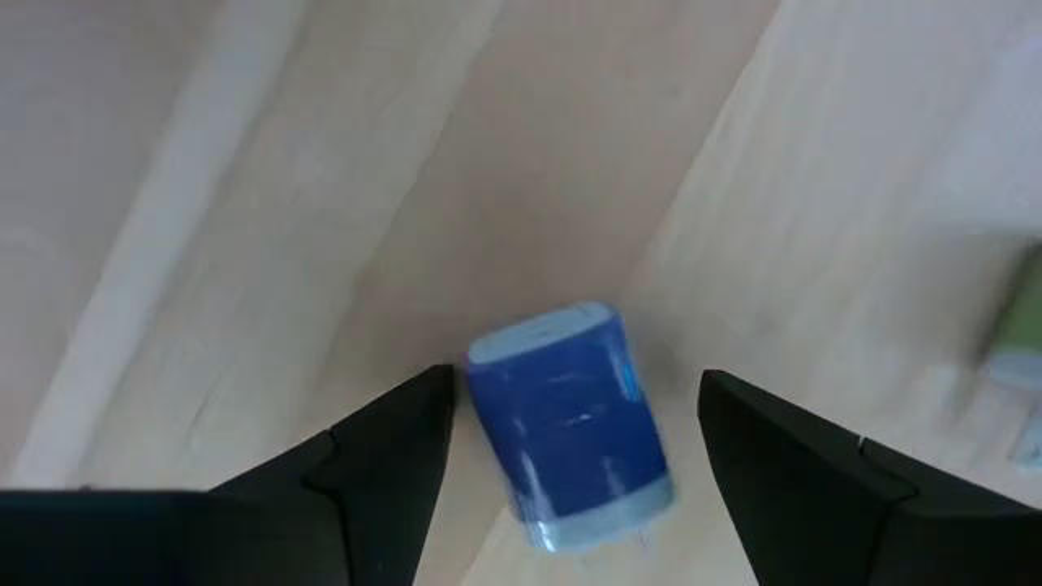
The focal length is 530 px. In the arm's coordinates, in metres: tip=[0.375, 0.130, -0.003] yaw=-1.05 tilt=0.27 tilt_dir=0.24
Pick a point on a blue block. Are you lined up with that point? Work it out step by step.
Blue block: pixel (569, 425)
Going straight down, the gripper lands at: (574, 390)
Offset right in the picture ≈ -0.005 m
Offset up in the picture ≈ 0.002 m
Picture right, in the arm's axes = (cos(yaw), sin(yaw)) = (cos(-1.05), sin(-1.05)) = (0.498, -0.867)
Picture up, in the arm's axes = (-sin(yaw), cos(yaw)) = (0.867, 0.498)
Move = offset right × picture right + offset up × picture up = -0.005 × (0.498, -0.867) + 0.002 × (0.867, 0.498) = (-0.001, 0.005) m
Goal = tip + move = (0.375, 0.130) + (-0.001, 0.005) = (0.374, 0.135) m
Distance to move = √((-0.001)² + 0.005²) = 0.005 m
Lined up (within 0.02 m)? 0.005 < 0.02, so yes
